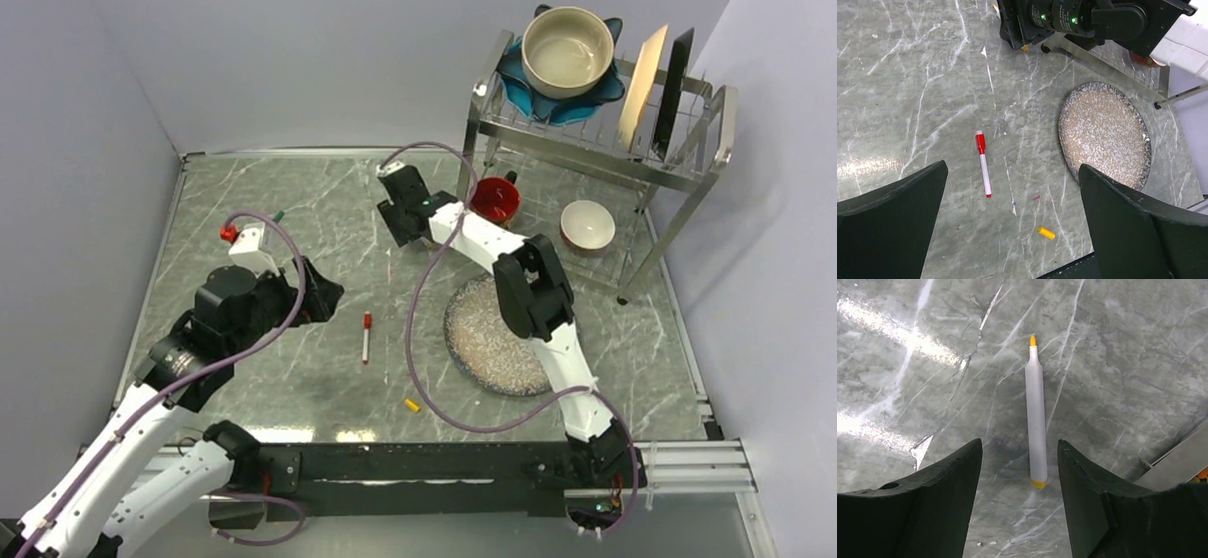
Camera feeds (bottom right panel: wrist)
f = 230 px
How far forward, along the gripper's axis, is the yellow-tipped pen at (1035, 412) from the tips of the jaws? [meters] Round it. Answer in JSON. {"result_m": 0.03}
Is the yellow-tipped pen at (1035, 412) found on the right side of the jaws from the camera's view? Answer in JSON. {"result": true}
